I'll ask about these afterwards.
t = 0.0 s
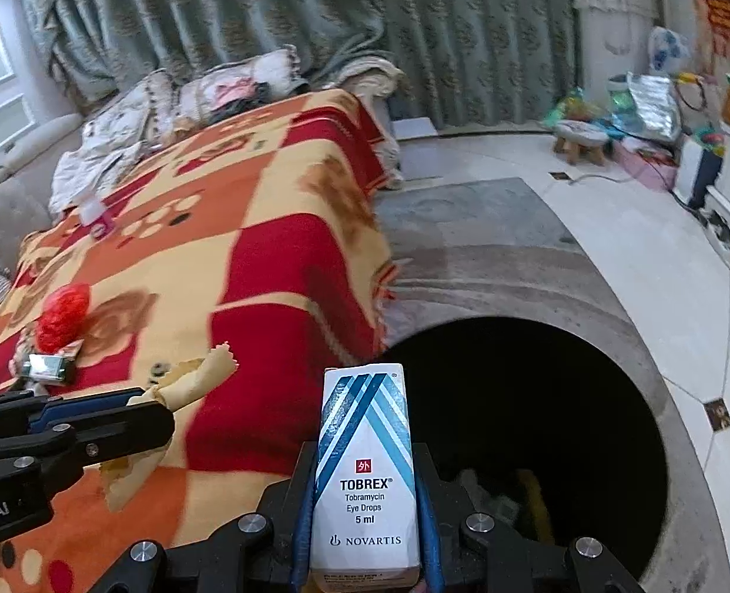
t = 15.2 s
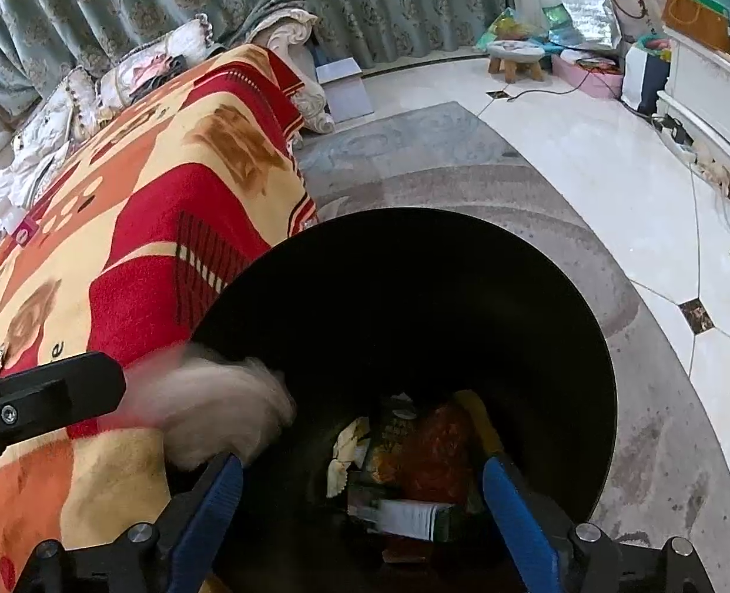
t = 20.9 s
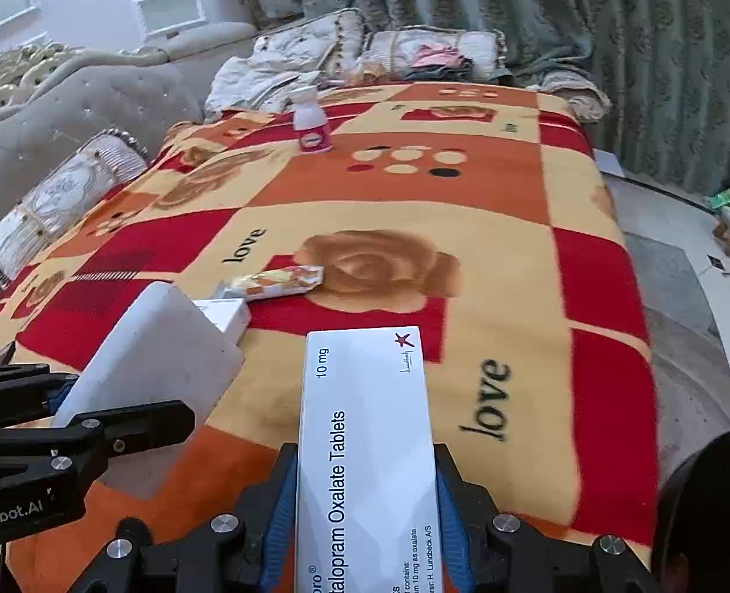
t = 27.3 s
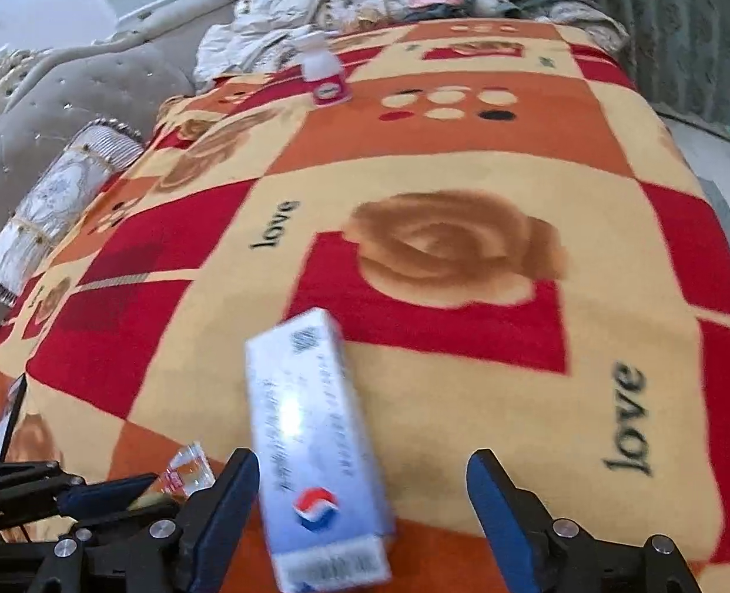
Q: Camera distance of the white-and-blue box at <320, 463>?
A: 12.9 centimeters.
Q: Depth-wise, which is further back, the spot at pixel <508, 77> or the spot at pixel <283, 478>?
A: The spot at pixel <508, 77>.
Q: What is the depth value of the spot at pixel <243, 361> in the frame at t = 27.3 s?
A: 20.2 centimeters.
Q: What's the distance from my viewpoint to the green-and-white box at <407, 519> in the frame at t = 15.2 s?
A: 21.2 centimeters.
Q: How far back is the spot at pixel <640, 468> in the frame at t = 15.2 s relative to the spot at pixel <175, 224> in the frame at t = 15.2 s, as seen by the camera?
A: 19.2 centimeters.
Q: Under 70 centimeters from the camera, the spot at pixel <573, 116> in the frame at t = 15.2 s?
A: Nope.
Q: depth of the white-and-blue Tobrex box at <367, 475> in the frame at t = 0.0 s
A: 8.8 centimeters.
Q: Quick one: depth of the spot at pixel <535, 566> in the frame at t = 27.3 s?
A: 5.5 centimeters.
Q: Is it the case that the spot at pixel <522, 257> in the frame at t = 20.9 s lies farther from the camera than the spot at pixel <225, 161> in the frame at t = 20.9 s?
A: Nope.
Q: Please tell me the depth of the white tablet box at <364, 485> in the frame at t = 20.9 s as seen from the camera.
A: 9.1 centimeters.
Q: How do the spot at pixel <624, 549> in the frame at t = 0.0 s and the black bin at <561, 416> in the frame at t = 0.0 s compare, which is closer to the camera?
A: The spot at pixel <624, 549> in the frame at t = 0.0 s.
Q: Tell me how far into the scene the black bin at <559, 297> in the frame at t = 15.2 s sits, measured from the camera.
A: 14.7 centimeters.
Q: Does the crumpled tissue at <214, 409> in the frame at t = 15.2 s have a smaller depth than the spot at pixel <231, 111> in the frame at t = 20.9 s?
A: Yep.
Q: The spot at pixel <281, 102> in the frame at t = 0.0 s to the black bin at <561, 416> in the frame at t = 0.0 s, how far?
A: 105.3 centimeters.
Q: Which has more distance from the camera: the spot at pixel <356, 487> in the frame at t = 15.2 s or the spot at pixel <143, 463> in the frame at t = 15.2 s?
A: The spot at pixel <356, 487> in the frame at t = 15.2 s.
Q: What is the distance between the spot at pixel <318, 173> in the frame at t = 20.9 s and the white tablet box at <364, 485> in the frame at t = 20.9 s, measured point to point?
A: 41.6 centimeters.
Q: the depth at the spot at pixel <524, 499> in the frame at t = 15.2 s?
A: 7.7 centimeters.
